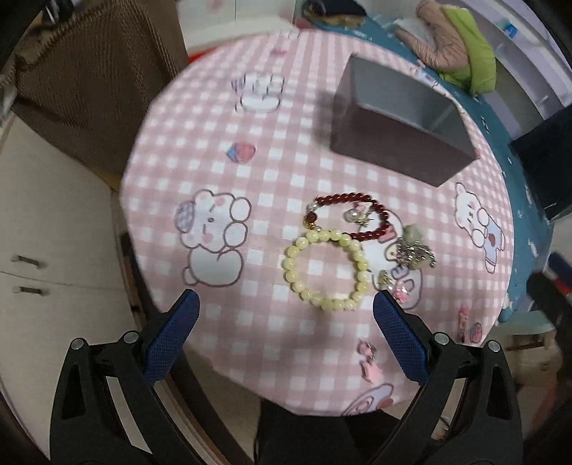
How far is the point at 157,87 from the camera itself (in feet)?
1.44

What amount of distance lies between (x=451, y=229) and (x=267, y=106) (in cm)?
24.6

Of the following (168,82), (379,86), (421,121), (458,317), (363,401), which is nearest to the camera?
(363,401)

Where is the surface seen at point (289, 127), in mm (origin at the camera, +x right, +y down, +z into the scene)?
(2, -104, 205)

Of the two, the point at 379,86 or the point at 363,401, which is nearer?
the point at 363,401

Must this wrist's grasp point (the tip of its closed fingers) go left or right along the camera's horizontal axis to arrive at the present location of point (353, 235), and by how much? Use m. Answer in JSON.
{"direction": "right", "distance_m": 0.056}

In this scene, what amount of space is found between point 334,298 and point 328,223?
0.06 meters

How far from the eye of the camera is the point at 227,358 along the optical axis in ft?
0.47

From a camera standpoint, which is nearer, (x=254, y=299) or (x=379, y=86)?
(x=254, y=299)

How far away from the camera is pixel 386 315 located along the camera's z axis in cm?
9.5

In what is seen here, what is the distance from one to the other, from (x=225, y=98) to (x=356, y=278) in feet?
0.76

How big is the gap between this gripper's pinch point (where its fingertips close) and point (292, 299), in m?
0.04

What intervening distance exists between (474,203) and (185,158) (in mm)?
352

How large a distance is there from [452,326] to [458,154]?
175 millimetres

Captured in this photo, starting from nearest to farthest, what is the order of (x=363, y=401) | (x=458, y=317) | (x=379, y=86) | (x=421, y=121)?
(x=363, y=401), (x=458, y=317), (x=379, y=86), (x=421, y=121)

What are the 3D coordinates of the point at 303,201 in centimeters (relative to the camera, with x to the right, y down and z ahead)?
(1.4, -2.4, 18.4)

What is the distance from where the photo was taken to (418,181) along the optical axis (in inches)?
8.15

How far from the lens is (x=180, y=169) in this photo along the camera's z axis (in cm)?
18.0

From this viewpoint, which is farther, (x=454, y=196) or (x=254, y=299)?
(x=454, y=196)

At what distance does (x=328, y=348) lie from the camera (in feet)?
0.50

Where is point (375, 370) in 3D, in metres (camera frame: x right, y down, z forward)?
(0.077, 0.121, 0.150)

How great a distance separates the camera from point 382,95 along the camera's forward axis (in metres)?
0.21

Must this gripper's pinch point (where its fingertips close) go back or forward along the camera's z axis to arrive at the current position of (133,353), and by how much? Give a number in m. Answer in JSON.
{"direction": "back", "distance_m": 0.075}

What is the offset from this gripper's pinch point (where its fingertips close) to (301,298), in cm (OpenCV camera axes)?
(1.2, 1.7, 3.2)

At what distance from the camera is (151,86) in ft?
1.38

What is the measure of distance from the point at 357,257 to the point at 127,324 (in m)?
0.85

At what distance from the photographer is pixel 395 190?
7.85 inches
